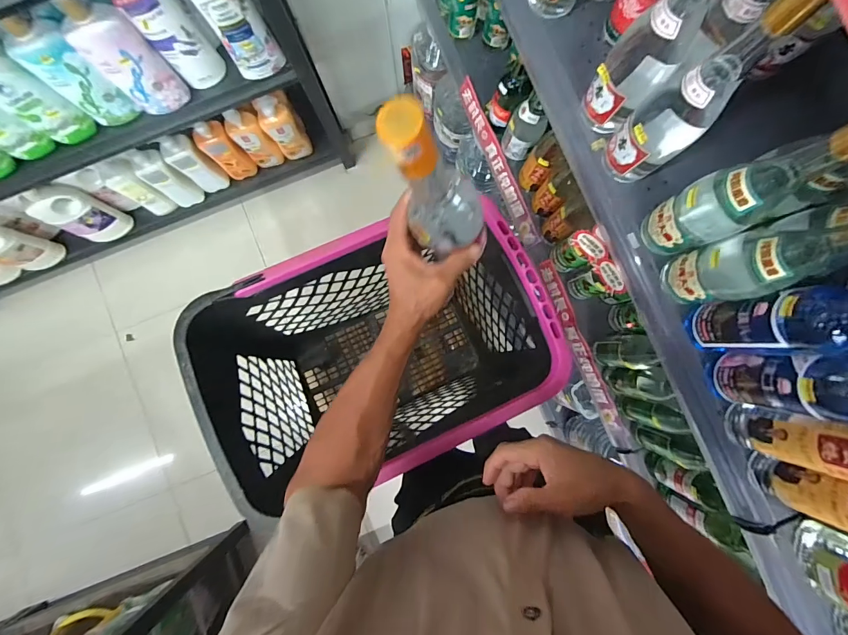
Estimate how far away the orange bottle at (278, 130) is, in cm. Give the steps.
Endpoints: (263, 95), (303, 158)
True size ≈ 22.3 cm
Size in the image = √((303 − 263)² + (158 − 95)²) = 75 px
Focal length ≈ 380 px
Depth = focal length × true size ÷ size in the image = 380 × 22.3 ÷ 75 = 113.0 cm
